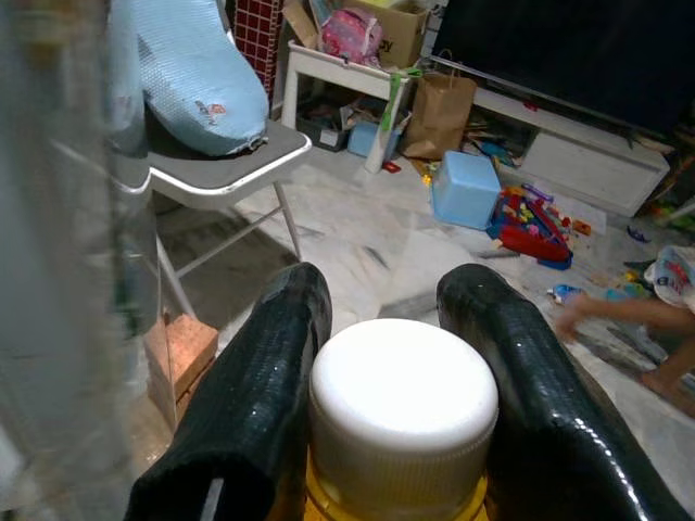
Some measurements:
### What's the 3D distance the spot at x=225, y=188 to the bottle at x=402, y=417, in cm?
84.9

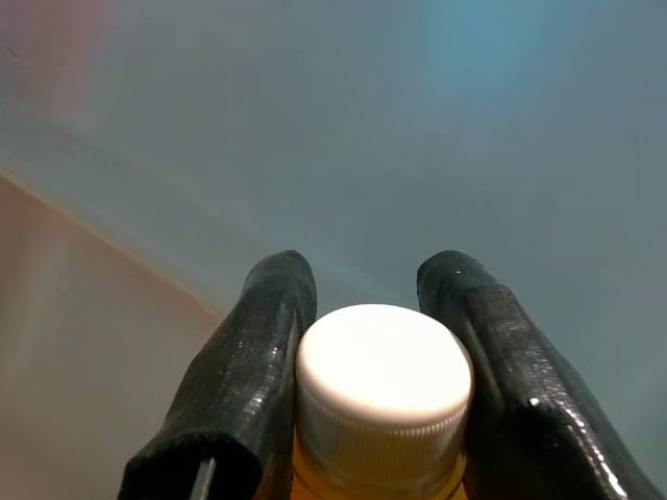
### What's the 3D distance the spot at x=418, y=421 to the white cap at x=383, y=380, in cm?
0.7

